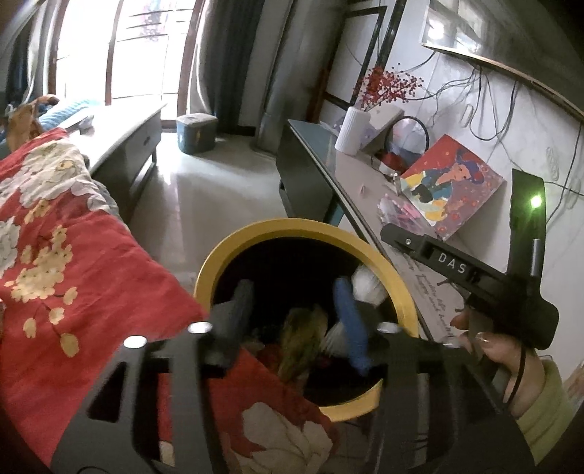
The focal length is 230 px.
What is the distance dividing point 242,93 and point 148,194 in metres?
1.159

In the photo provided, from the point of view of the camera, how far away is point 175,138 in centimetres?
161.4

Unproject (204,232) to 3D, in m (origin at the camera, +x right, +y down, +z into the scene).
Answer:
(-0.397, 0.003, 0.972)

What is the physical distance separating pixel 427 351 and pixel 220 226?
1038mm

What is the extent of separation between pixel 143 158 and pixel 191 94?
87.8 cm

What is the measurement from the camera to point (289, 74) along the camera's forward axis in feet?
4.244

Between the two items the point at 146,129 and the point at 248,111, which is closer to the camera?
the point at 146,129

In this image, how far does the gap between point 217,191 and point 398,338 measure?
4.128 feet

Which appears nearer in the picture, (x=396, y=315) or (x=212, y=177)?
(x=396, y=315)

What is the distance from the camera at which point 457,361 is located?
5.3 centimetres

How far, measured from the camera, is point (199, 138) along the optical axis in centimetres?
141.3

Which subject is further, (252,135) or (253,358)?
(252,135)

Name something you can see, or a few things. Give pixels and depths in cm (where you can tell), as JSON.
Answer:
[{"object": "small box", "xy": [195, 131], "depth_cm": 135.7}, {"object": "low grey cabinet", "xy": [120, 146], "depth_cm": 63.4}, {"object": "blurred greenish wrapper", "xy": [303, 335]}, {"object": "yellow-rimmed black trash bin", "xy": [256, 233], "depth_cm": 29.8}, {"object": "red floral blanket", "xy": [55, 255]}]

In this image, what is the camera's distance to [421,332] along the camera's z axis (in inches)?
12.88

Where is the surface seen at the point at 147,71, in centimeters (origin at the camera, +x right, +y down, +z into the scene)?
(-134.0, -149.3, 134.9)

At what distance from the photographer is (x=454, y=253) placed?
0.115 meters

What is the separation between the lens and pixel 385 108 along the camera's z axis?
0.887 m

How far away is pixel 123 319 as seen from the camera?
0.108 metres
